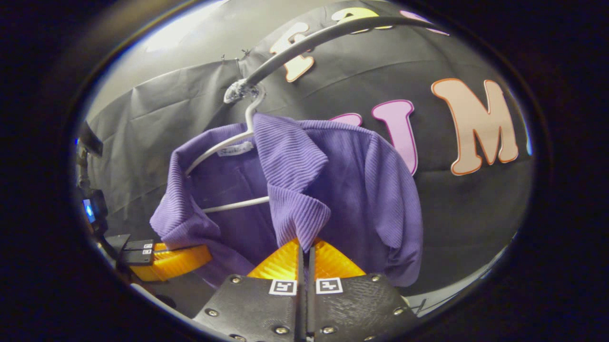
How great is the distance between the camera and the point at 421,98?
0.868ft

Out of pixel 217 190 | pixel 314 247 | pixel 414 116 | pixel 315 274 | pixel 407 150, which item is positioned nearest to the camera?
pixel 315 274

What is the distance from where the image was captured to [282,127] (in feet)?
0.480

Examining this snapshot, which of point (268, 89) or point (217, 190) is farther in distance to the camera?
point (268, 89)

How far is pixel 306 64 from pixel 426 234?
836 millimetres

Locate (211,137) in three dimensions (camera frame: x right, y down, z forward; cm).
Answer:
(-11.9, -5.3, 16.1)

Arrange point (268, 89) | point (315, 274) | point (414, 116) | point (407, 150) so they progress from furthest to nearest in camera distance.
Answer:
point (268, 89) → point (407, 150) → point (414, 116) → point (315, 274)

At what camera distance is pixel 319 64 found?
41.6 centimetres

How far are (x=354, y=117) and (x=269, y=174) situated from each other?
403mm

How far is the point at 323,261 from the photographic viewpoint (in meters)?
0.091

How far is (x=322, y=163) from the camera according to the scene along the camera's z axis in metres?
0.126

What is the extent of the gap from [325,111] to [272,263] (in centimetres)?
52.2

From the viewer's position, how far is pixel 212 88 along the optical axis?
546 millimetres

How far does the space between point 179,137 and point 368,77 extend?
0.841 metres

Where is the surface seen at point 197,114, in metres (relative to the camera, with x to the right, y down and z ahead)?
(-0.531, -0.336, 0.555)

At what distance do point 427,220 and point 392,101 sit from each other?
0.428 meters

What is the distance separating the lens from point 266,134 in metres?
0.139

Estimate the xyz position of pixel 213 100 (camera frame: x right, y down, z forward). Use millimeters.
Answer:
(-432, -395, 541)

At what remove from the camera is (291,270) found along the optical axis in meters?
0.079

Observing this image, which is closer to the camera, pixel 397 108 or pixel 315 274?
pixel 315 274

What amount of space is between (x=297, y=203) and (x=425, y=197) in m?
0.440

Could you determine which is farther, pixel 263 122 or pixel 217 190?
pixel 217 190

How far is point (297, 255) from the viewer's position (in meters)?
0.099
